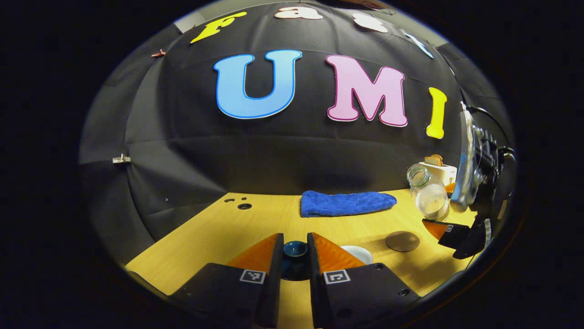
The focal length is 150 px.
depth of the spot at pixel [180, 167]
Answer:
20 in
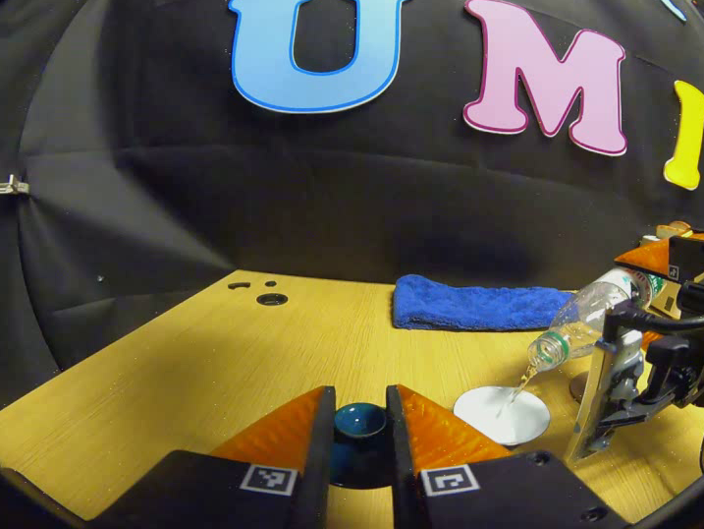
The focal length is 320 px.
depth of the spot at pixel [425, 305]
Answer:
19 in
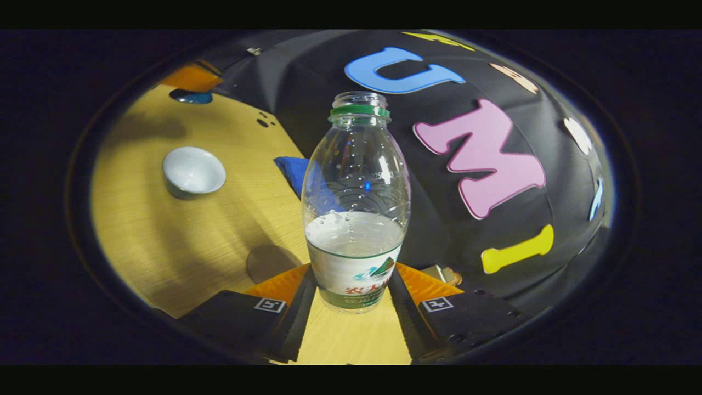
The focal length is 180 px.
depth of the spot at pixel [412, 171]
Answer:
21 in
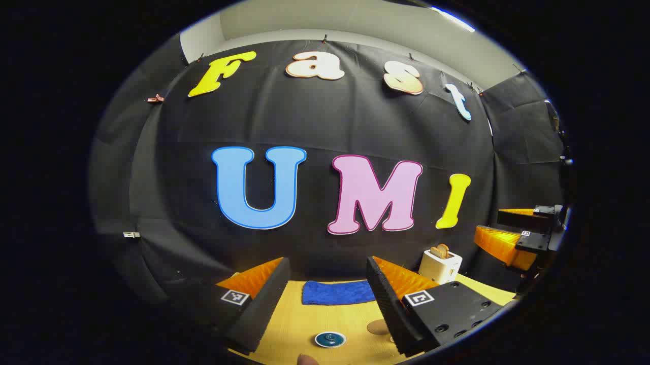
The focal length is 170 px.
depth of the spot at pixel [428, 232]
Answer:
22 in
